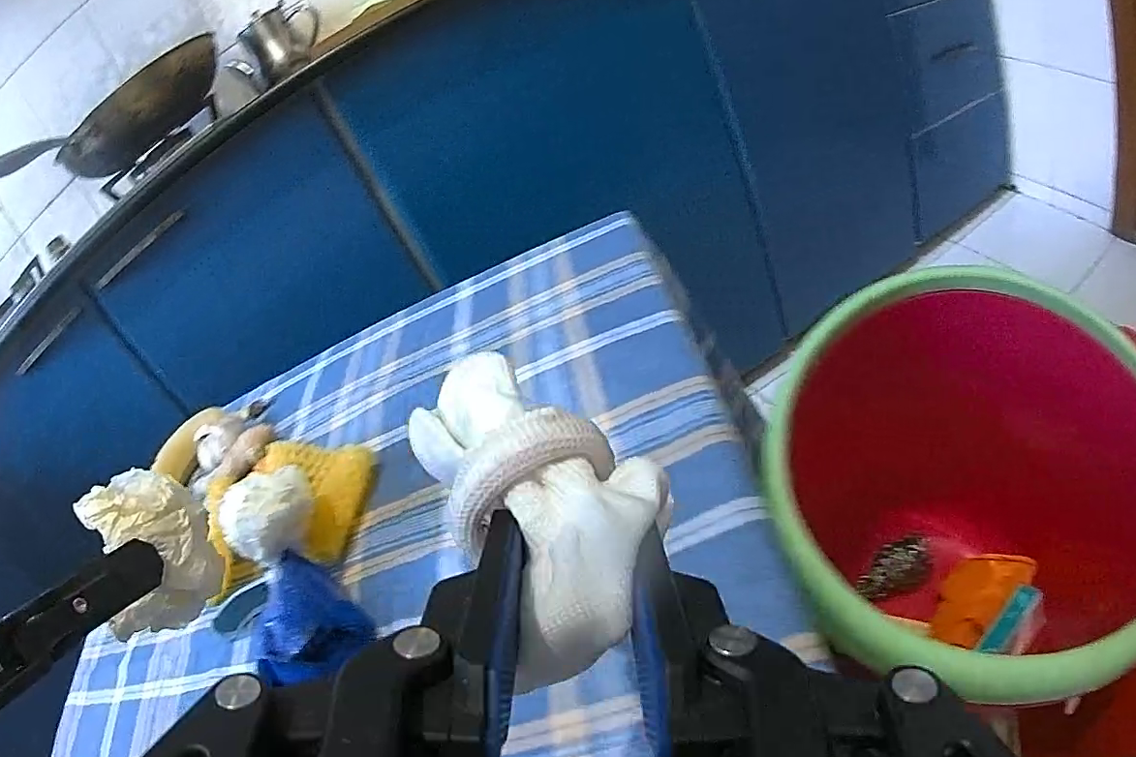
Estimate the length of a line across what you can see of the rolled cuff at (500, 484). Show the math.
True size: about 3.7 cm
Edge pixels: (449, 516), (596, 426)
Size in the image = sqrt((596 - 449)^2 + (516 - 426)^2) = 172 px
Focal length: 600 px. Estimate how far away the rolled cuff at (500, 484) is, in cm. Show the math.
Depth = focal length * true size / size in the image = 600 * 3.7 / 172 = 12.9 cm
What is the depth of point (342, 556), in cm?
31.8
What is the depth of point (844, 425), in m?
0.343
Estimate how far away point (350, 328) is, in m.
0.724
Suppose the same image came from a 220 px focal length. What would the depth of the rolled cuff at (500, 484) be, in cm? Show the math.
Depth = focal length * true size / size in the image = 220 * 3.7 / 172 = 4.7 cm
